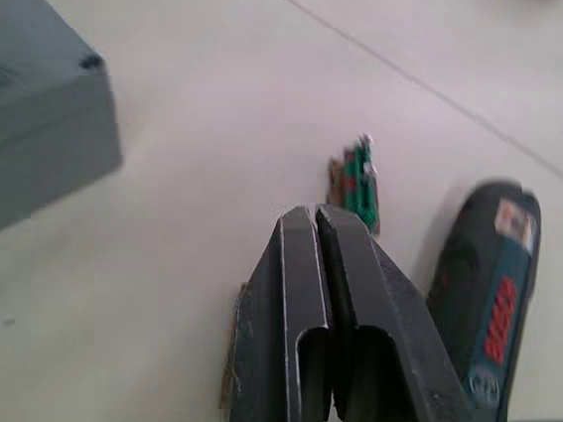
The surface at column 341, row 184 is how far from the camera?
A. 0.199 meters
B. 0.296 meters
A
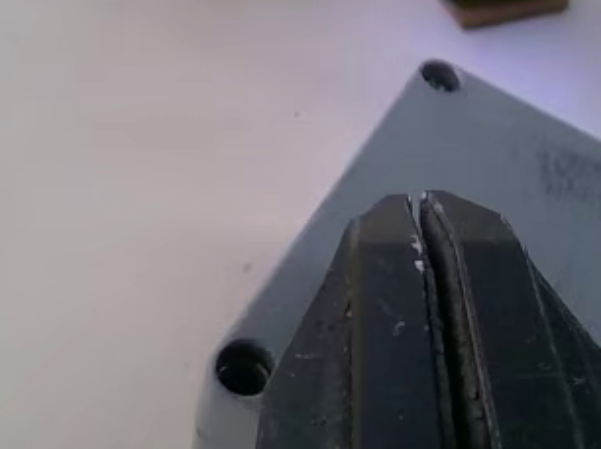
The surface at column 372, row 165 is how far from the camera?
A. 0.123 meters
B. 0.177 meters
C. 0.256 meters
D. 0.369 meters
A
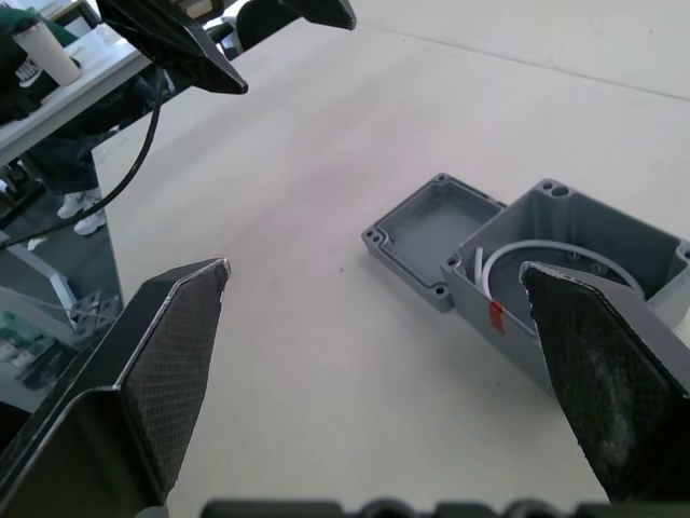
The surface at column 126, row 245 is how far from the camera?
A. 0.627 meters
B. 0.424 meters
B
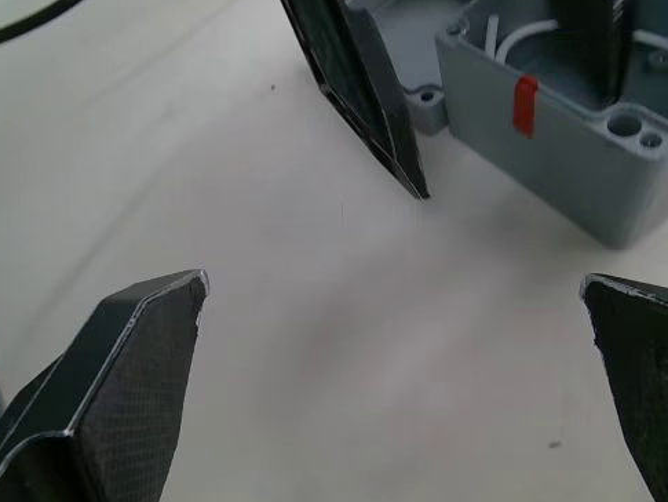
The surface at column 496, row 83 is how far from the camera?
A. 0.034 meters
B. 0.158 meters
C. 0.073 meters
B
